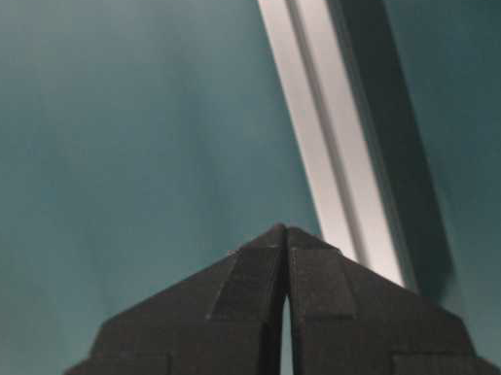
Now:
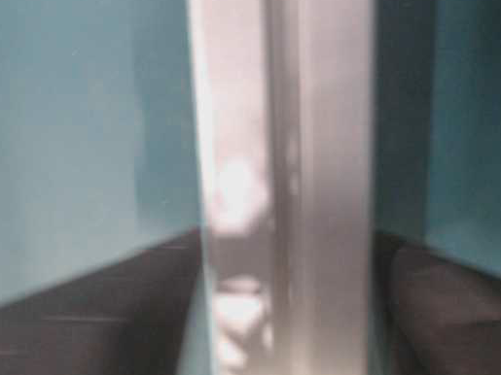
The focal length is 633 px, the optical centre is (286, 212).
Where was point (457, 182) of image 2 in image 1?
[429, 111]
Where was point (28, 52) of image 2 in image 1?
[216, 111]
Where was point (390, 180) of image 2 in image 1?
[396, 121]
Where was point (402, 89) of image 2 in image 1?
[387, 75]
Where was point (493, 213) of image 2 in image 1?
[454, 122]
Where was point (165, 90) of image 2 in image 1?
[279, 109]
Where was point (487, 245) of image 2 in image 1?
[457, 140]
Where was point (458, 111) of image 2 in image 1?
[417, 76]
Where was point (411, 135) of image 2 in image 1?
[398, 95]
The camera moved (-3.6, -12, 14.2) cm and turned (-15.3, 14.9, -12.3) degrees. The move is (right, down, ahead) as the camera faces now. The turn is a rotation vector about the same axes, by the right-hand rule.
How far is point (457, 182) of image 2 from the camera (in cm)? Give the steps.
Same point in image 1: (429, 111)
Lens distortion: small
With the camera's turn undone = (429, 111) rotated by (15.3, -14.9, 12.3) degrees = (305, -51)
Disparity in y = -51 - 182 = -233 px
Pixels from centre = -51 - 212 = -263 px
Depth = (focal length × move down - pixels from centre × move ahead) / disparity = (633 × (-12) - (-263) × 14.2) / (-233) = (-7596 - (-3734.6)) / (-233) = -3861.4 / (-233) = 16.6 cm
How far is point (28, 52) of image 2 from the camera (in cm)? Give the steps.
Same point in image 1: (216, 111)
Lens distortion: small
With the camera's turn undone = (216, 111) rotated by (15.3, -14.9, 12.3) degrees = (74, -122)
Disparity in y = -122 - 52 = -174 px
Pixels from centre = -122 - 212 = -334 px
Depth = (focal length × move down - pixels from centre × move ahead) / disparity = (633 × (-12) - (-334) × 14.2) / (-174) = (-7596 - (-4742.8)) / (-174) = -2853.2 / (-174) = 16.4 cm
